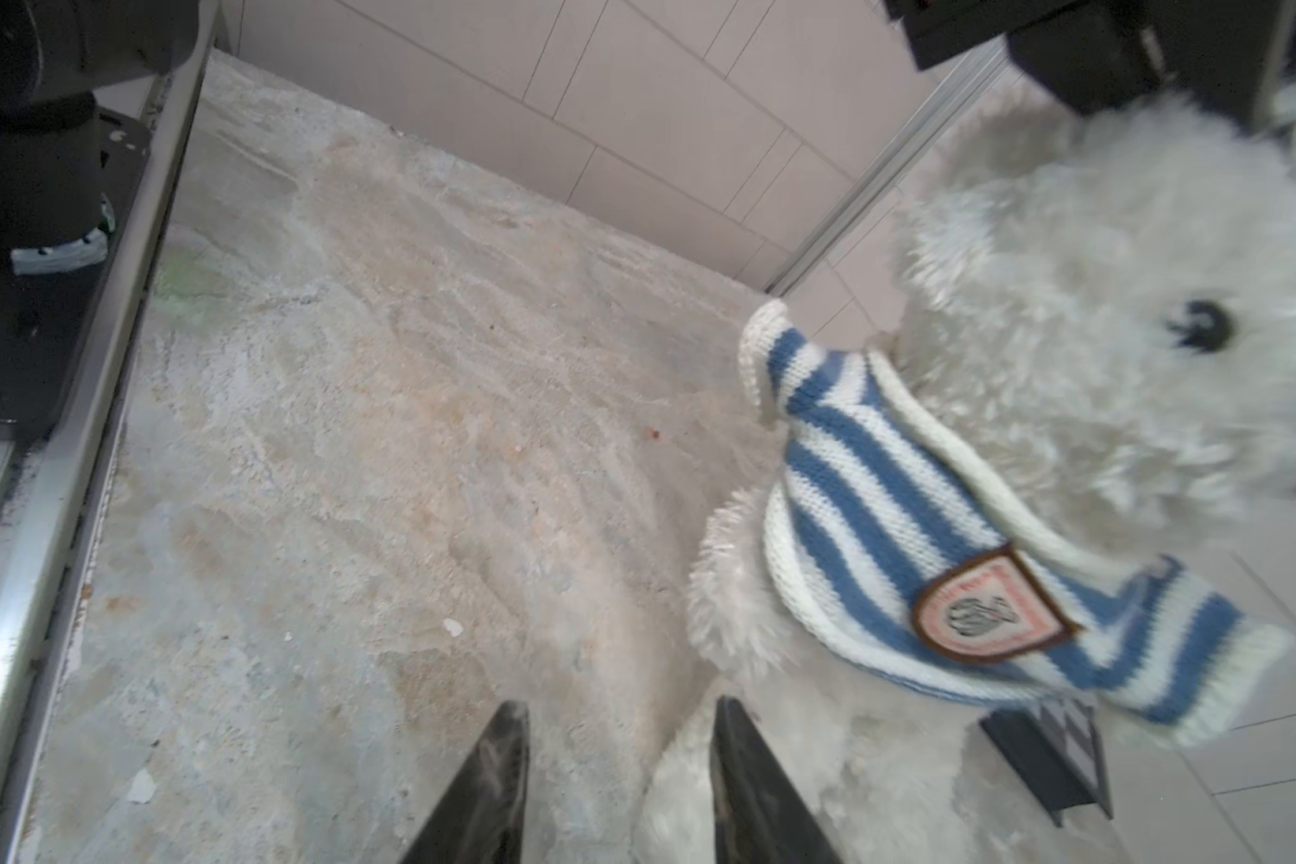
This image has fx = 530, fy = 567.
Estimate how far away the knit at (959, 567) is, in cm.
14.5
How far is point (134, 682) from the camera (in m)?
0.180
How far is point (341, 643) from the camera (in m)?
0.220
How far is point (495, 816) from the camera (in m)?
0.073
